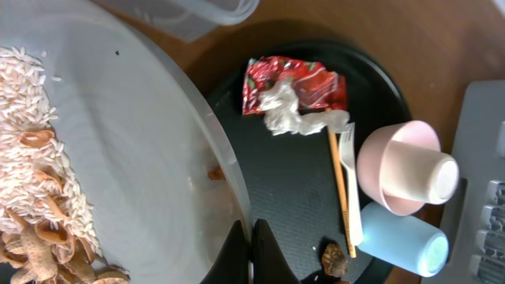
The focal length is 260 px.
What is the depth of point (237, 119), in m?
0.25
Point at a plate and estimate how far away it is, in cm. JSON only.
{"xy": [285, 161], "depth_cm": 28.5}
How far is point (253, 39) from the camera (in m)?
0.26
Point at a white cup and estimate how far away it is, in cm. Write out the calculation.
Pixel: (420, 174)
Opposite edges: (382, 165), (456, 183)
Span in the image = sqrt((456 - 382)**2 + (183 - 165)**2) = 76 px
True span ~ 8.1 cm
Distance from the camera = focal length * true span / span in the image = 260 * 8.1 / 76 = 27.7 cm
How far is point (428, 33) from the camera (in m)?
0.39
